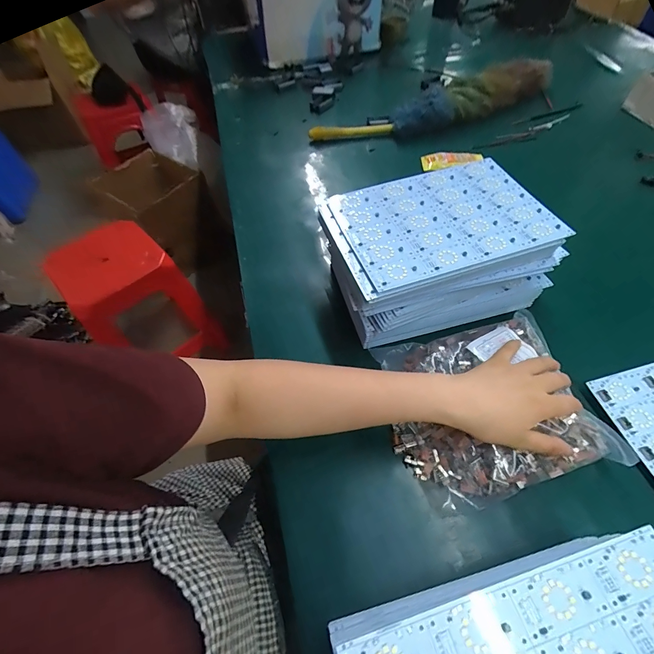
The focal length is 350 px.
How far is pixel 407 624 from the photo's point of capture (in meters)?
0.226

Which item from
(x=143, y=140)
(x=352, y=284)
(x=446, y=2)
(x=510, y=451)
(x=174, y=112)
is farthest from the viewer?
(x=143, y=140)

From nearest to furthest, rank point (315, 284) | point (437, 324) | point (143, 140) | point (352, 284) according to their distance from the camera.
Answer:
point (352, 284) → point (437, 324) → point (315, 284) → point (143, 140)

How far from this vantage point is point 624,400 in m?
0.379

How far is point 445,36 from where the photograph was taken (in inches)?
42.62

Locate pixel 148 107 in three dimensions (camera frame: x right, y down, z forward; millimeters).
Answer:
(-684, -840, 1326)

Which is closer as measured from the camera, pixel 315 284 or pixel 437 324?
pixel 437 324

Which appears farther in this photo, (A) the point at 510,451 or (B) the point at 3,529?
(A) the point at 510,451

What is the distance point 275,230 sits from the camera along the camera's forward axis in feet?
1.945

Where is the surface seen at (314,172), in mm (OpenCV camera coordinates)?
(-25, -304, 680)

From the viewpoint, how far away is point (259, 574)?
33.3cm

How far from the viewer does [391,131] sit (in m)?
0.712

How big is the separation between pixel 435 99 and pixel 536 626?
79.8 centimetres

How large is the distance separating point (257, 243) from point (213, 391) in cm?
32.7

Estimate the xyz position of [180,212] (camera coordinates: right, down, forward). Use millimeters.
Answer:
(-529, -414, 1247)

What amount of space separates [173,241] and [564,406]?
131.8 cm

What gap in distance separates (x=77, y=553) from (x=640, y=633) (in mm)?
334

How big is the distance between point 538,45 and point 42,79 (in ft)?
6.971

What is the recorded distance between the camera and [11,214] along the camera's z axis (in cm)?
157.8

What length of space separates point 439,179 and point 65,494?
47.5 centimetres

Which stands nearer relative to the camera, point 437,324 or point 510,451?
point 510,451

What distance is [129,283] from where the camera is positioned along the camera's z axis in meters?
0.917

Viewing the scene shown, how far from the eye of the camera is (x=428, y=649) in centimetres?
21.9
